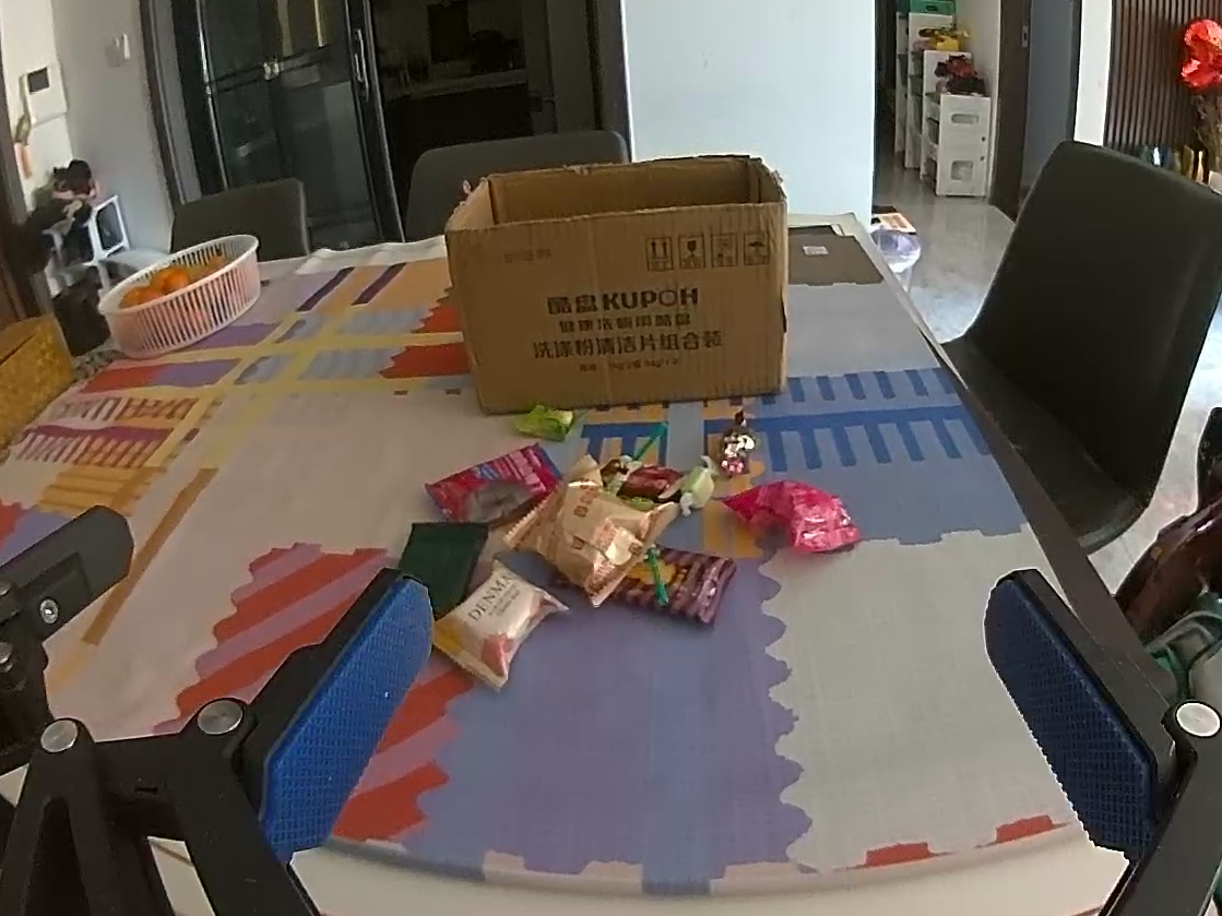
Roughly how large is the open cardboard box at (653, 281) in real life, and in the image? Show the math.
Actual span: about 22.9 cm
Edge pixels: (453, 297), (785, 272)
Apparent span = sqrt((785 - 453)^2 + (297 - 272)^2) = 333 px
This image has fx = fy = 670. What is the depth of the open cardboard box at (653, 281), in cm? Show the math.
Distance from the camera = focal length * actual span / apparent span = 670 * 22.9 / 333 = 46.1 cm
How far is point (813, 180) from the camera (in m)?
1.619
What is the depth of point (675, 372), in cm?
48.6
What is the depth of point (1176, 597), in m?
0.433
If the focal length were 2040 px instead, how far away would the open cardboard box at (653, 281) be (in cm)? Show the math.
Distance from the camera = focal length * actual span / apparent span = 2040 * 22.9 / 333 = 140.3 cm
